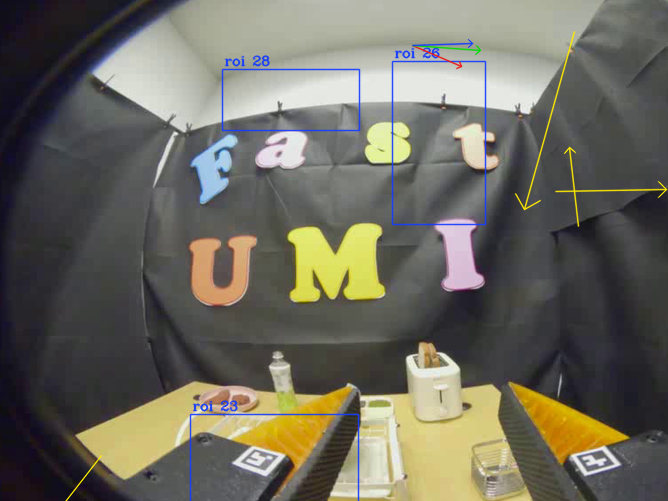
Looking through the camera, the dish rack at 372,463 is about 397 millimeters away.
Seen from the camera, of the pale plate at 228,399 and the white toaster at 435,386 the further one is the pale plate.
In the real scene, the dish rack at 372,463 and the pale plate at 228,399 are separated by 553 millimeters, point to point.
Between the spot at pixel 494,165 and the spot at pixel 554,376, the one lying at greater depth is the spot at pixel 494,165.
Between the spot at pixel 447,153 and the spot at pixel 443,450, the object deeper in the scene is the spot at pixel 447,153.
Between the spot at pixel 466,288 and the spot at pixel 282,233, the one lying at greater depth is the spot at pixel 282,233.
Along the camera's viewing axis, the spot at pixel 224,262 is 1071 millimeters out.
